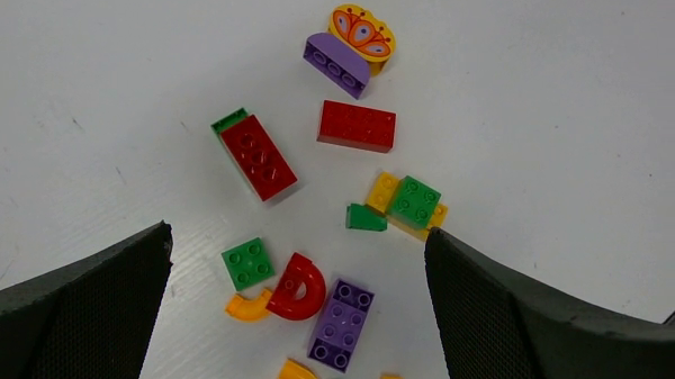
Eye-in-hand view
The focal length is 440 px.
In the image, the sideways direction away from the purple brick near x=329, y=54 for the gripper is left.
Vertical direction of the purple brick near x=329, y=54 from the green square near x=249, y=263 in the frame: up
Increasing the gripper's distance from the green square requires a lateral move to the right.
